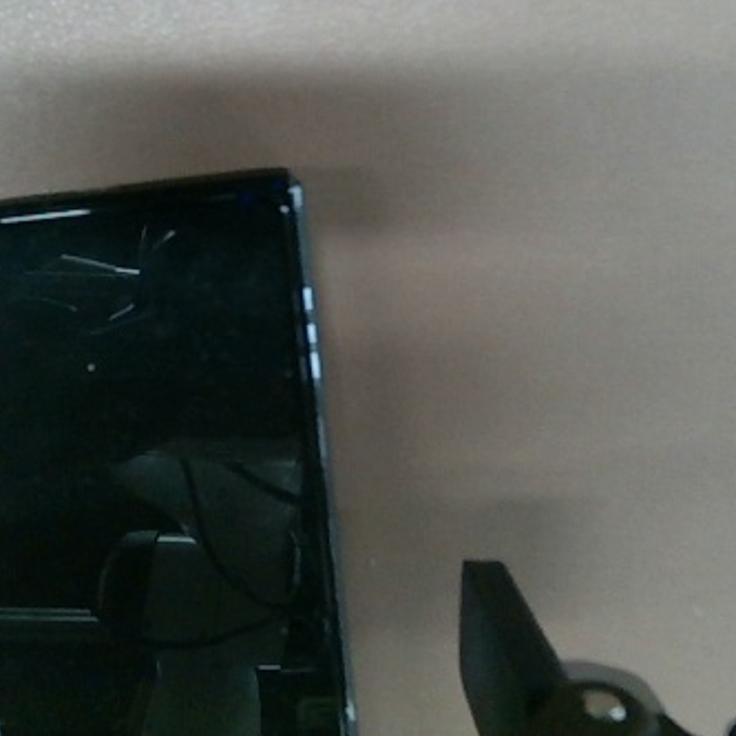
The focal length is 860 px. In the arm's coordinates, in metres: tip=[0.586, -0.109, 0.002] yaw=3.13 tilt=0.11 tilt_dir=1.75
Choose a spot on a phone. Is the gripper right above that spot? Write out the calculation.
Phone: at (113, 343)
Where the gripper would land: (216, 579)
Gap right in the image ≈ -0.016 m
Gap up in the image ≈ 0.051 m
Image right, in the arm's axes = (cos(yaw), sin(yaw)) = (cos(3.13), sin(3.13)) = (-1.000, 0.012)
Image up, in the arm's axes = (-sin(yaw), cos(yaw)) = (-0.012, -1.000)
Move = gap right × image right + gap up × image up = -0.016 × (-1.000, 0.012) + 0.051 × (-0.012, -1.000) = (0.015, -0.051) m
Goal = tip + move = (0.586, -0.109) + (0.015, -0.051) = (0.601, -0.160) m
Distance to move = √(0.015² + (-0.051)²) = 0.053 m
Lined up (within 0.02 m)? 0.053 ≥ 0.02, so no
